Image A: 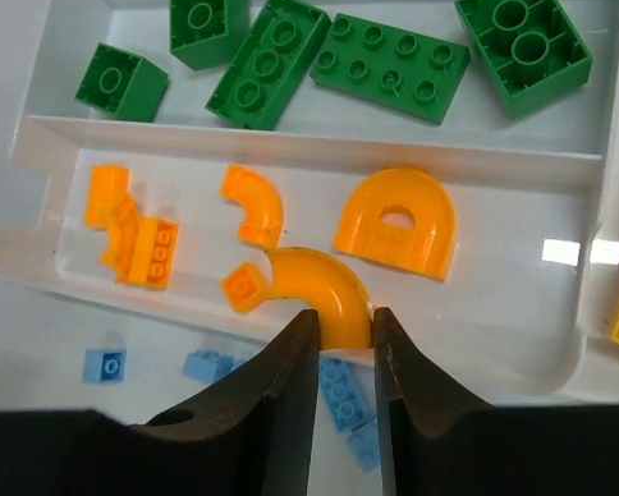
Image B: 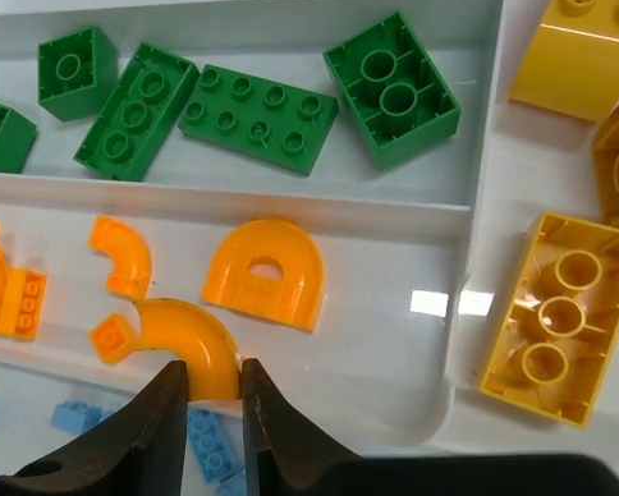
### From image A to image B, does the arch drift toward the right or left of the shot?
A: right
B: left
B

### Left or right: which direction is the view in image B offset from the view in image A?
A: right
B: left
A

